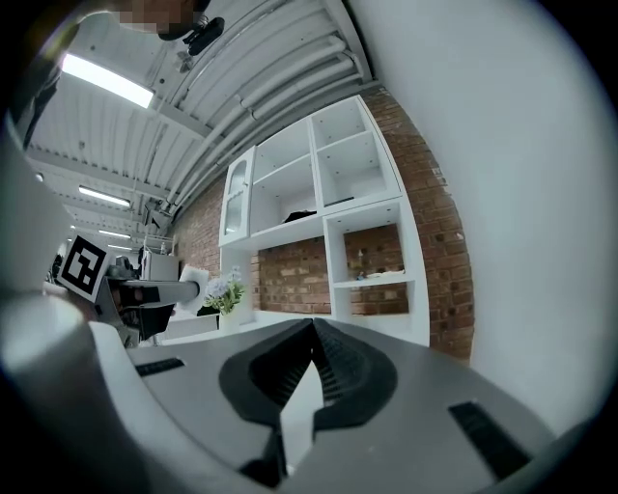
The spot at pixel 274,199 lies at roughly 91.2 cm from the camera.
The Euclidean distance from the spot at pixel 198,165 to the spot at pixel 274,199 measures 194.3 cm.
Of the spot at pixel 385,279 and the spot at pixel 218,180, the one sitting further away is the spot at pixel 218,180.
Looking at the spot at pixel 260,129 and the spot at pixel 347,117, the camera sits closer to the spot at pixel 347,117.
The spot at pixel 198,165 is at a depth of 173.4 cm.
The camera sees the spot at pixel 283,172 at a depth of 68.9 cm.
